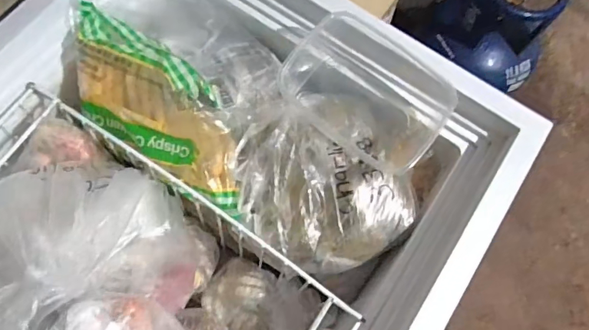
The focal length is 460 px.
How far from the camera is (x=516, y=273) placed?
4.123 feet

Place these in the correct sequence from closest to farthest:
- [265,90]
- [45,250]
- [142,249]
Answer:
1. [45,250]
2. [142,249]
3. [265,90]

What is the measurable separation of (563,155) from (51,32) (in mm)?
1400

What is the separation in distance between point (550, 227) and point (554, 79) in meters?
0.48

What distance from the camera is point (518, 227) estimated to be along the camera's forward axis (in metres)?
1.29

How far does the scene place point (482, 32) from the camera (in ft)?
3.30

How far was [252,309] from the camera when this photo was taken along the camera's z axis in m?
0.67

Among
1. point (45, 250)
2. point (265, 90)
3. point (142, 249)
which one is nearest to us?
point (45, 250)

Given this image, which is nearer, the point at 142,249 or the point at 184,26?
the point at 142,249

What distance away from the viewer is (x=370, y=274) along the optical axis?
660mm

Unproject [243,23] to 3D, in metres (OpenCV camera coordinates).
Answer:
(-0.072, -0.201, 0.654)

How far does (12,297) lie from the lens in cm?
44.1

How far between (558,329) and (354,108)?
978mm

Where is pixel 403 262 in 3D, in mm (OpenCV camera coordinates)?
(132, 119, 561)

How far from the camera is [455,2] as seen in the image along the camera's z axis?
101.5cm

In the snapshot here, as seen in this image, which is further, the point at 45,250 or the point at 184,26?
the point at 184,26

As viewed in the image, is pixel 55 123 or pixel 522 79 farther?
pixel 522 79

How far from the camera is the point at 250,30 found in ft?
2.15

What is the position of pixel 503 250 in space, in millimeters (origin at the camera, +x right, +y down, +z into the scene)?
(585, 240, 1284)

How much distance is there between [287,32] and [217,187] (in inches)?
9.30

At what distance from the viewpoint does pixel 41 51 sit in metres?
0.60

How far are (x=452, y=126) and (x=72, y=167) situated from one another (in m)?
0.48

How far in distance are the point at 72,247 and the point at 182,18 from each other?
35.0 cm
